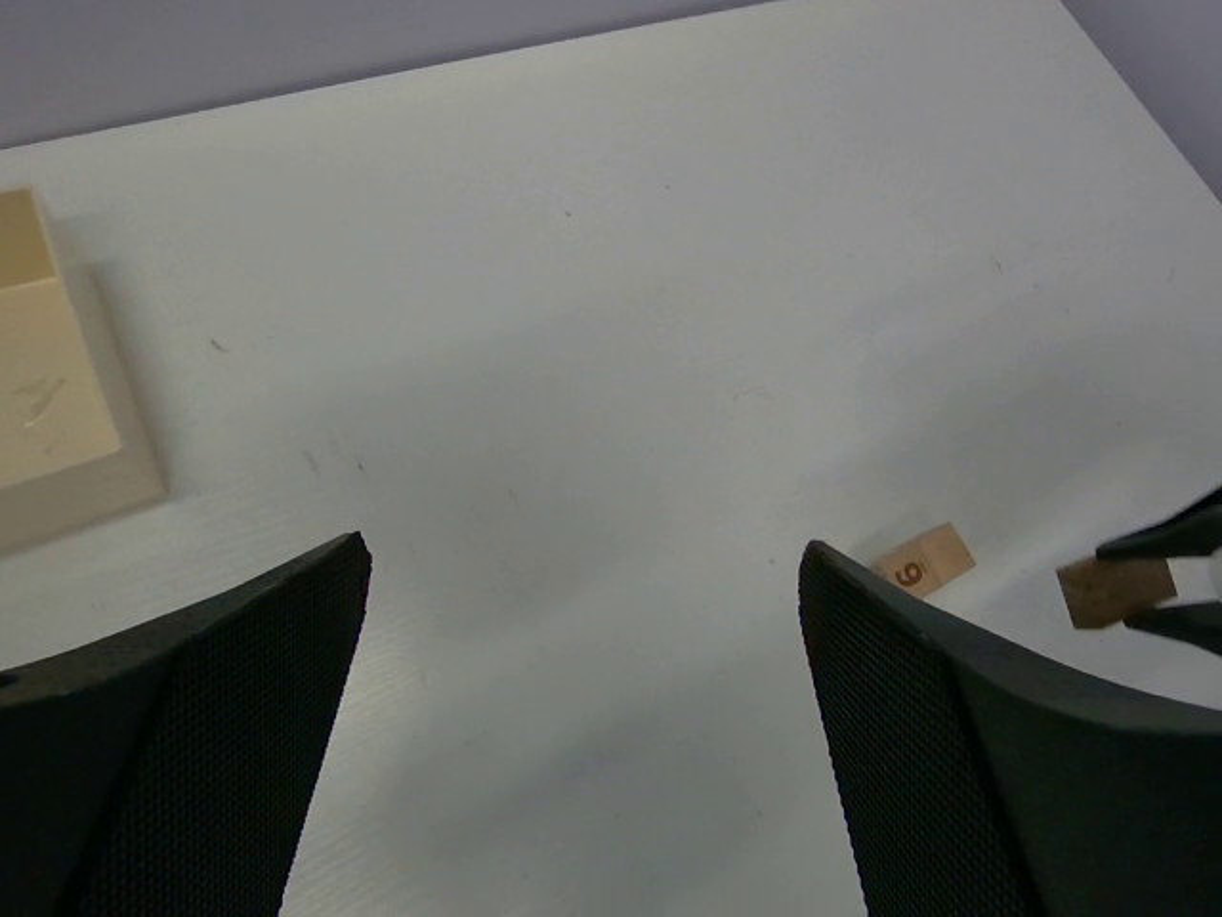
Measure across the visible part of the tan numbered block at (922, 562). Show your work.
Real size ≈ 3.1 cm
Endpoints: (910, 542), (938, 588)
Size in the image = √((938 − 910)² + (588 − 542)²) = 54 px
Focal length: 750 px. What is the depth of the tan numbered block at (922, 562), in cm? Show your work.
Depth = focal length × real size / size in the image = 750 × 3.1 / 54 = 43.1 cm
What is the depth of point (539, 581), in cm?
42.3
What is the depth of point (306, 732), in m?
0.120
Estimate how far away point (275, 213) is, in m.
0.460
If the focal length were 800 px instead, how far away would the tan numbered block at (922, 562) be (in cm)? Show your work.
Depth = focal length × real size / size in the image = 800 × 3.1 / 54 = 45.9 cm
